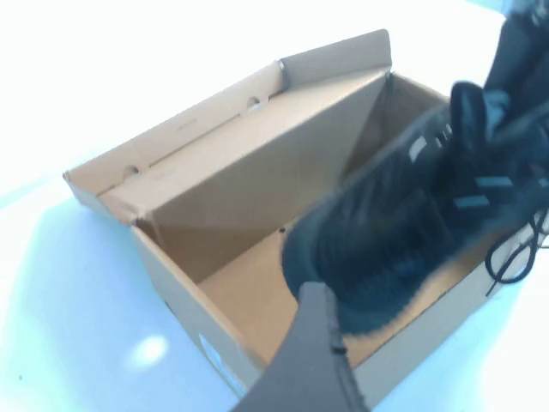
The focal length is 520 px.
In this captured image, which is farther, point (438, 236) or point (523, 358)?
point (523, 358)

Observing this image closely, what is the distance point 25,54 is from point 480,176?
51.6 cm

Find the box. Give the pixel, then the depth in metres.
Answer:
[215, 172], 0.474 metres

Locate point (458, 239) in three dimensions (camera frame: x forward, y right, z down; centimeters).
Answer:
(30.3, 10.8, 1.2)

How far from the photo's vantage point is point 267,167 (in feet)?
1.677

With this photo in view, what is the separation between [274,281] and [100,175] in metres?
0.252

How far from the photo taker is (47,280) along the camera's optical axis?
0.563m

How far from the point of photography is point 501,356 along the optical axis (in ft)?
1.521

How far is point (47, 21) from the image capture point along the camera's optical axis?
23.25 inches

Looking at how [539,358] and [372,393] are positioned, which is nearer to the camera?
[372,393]

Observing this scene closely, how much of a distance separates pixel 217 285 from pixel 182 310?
0.088m

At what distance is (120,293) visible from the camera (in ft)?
1.781

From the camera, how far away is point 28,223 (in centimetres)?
62.2

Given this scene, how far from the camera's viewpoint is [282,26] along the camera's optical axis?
78.4 centimetres

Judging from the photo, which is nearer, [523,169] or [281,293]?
[523,169]

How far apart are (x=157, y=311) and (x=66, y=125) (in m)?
0.275

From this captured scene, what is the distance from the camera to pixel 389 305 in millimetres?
288

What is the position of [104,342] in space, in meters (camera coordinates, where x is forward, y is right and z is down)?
(0.507, -0.162, 0.120)

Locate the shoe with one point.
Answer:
[403,233]
